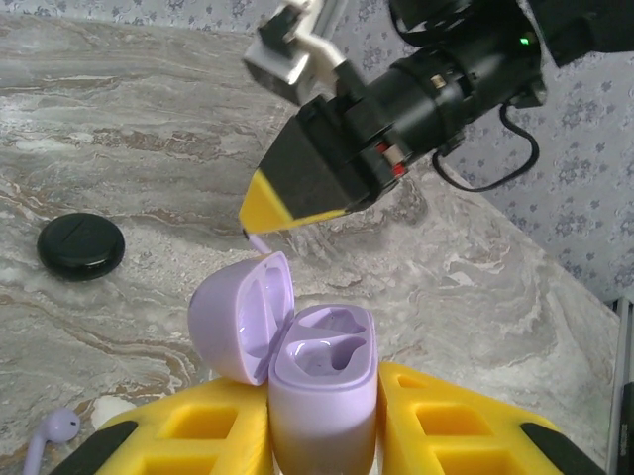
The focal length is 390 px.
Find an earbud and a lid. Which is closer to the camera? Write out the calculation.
Earbud: pixel (60, 426), depth ≈ 18.7 cm
Lid: pixel (228, 307), depth ≈ 6.7 cm
Depths: 6.7 < 18.7
Closer: lid
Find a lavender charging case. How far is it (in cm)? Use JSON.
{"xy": [315, 356], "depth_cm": 8.2}
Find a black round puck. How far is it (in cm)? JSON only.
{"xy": [80, 244], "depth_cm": 24.3}
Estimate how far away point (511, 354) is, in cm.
39.3
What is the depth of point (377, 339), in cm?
32.8
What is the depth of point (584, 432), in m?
0.366
